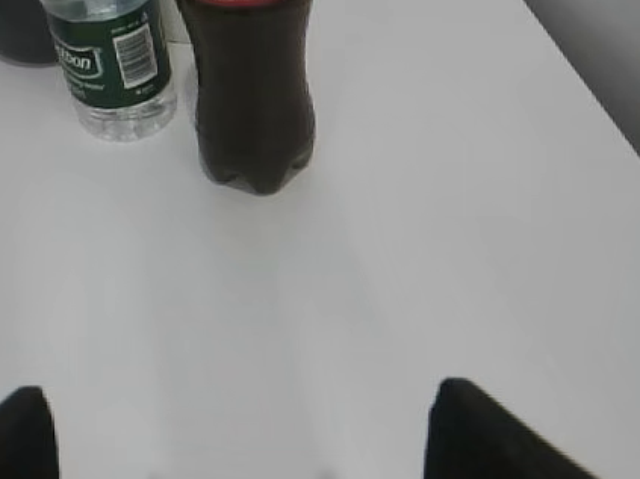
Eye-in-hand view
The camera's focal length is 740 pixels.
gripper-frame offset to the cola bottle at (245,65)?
right: 0.5 cm, then up: 3.0 cm, then forward: 21.3 cm

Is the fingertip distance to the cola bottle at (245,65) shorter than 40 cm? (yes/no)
yes

